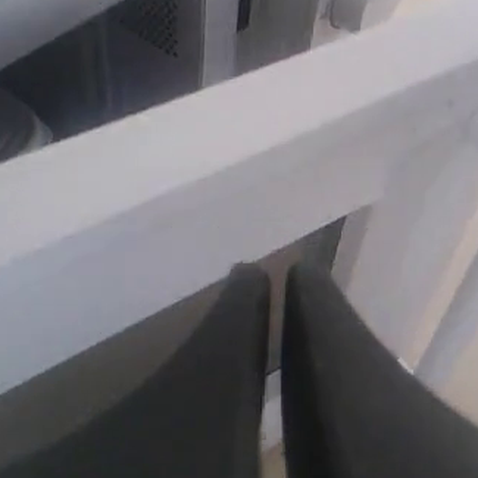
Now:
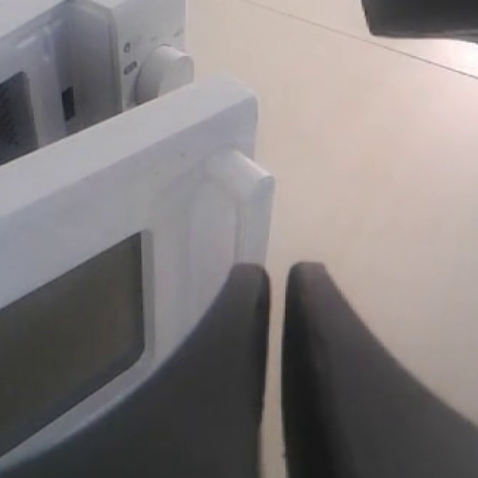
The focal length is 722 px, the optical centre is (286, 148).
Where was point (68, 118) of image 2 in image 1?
[240, 29]
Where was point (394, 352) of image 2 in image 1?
out of view
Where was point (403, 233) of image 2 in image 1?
out of view
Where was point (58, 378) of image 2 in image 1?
hidden
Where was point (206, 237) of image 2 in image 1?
[434, 220]
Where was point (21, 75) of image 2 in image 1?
out of view
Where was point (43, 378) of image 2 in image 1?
hidden
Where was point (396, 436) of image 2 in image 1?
on the gripper
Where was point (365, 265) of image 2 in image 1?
out of view
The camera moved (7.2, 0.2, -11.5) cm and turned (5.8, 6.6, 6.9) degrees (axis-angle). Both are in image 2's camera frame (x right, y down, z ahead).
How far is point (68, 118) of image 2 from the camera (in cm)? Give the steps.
Match in image 1: (240, 29)
Lens distortion: small
With the camera's turn undone = (240, 29) rotated by (-5.8, -6.6, -6.9) degrees = (147, 113)
Parallax in x = 147 - 68 = 79 px
Pixels from centre = 147 - 286 = -139 px
Depth = (focal length × move right - pixels from centre × move ahead) / parallax = (722 × 7.2 - (-139) × (-11.5)) / 79 = (5198.4 - 1598.5) / 79 = 3599.9 / 79 = 45.6 cm
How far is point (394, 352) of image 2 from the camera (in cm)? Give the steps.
Match in image 1: out of view, so can't triangulate
Depth ≈ 55.5 cm
